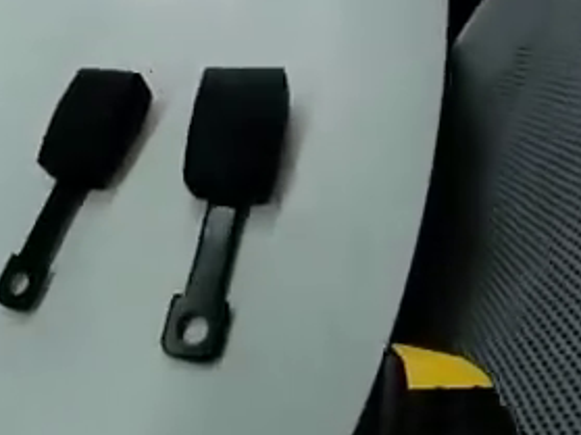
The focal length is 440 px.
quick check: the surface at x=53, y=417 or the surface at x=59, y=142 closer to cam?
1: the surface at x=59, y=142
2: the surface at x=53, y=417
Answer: 2
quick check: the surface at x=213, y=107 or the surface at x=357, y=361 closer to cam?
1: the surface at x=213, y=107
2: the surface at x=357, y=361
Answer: 2
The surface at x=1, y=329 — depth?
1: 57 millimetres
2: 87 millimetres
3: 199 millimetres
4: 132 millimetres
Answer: 3
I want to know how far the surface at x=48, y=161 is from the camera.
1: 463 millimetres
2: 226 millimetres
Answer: 2
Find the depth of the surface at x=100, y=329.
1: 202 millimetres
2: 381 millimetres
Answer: 1
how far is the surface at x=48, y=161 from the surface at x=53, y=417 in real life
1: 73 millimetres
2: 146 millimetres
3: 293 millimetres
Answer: 2
